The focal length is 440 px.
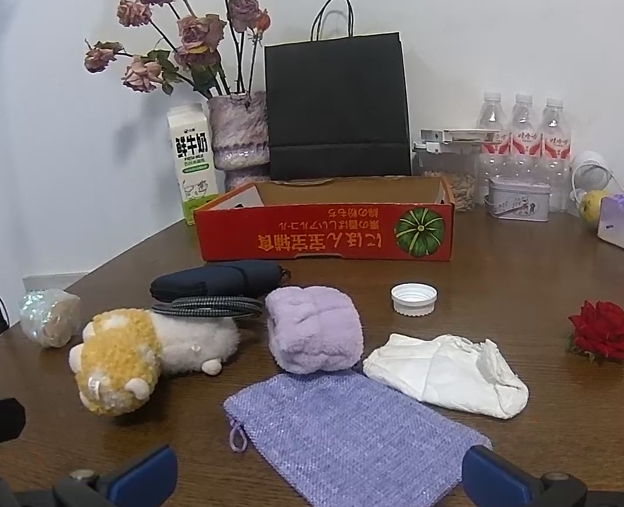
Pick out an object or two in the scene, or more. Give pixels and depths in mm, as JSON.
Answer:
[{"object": "purple fluffy cloth", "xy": [317, 327], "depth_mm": 272}, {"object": "tin", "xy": [518, 199], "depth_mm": 683}, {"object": "shiny wrapped ball", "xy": [49, 315], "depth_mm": 367}, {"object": "crumpled white cloth", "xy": [450, 371], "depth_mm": 272}, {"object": "flat lilac pouch", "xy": [355, 451], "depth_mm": 220}, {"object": "open red box", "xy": [326, 230], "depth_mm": 526}]

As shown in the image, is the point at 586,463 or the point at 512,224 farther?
the point at 512,224

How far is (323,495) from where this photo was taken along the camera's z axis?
0.19 metres

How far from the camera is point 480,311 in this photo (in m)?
0.38

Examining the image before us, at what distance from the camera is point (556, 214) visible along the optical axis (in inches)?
28.43

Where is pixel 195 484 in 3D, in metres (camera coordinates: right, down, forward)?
(-0.065, 0.123, 0.209)

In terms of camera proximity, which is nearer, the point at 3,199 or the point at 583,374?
the point at 583,374

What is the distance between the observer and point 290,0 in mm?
803

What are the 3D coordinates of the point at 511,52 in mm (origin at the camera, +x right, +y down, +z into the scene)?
(373, -410, 723)

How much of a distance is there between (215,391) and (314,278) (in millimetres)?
213

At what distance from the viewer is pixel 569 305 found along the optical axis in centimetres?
37.5

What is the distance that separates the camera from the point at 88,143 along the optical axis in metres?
1.03

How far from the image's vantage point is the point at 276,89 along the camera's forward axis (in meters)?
0.77

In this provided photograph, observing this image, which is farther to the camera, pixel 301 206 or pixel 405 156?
pixel 405 156

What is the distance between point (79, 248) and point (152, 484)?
1218 millimetres

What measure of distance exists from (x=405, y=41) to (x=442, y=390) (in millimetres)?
732

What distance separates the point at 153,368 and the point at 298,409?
0.10 metres

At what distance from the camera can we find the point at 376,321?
0.37 m
